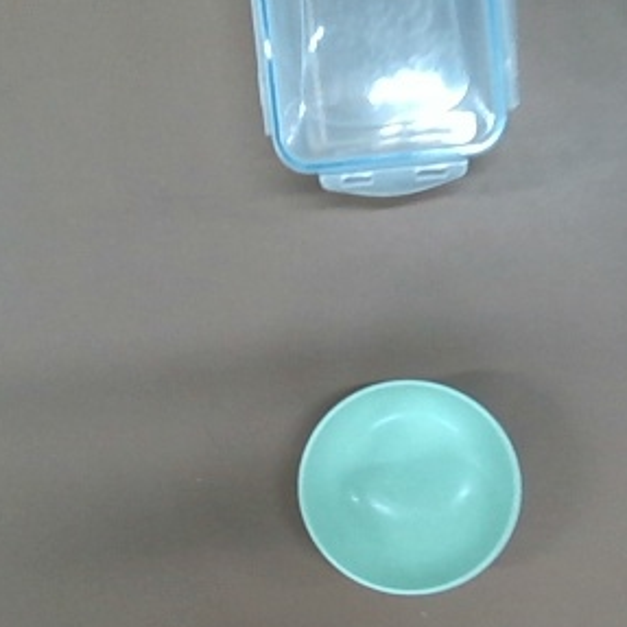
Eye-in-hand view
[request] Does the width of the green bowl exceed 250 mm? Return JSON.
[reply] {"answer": false}
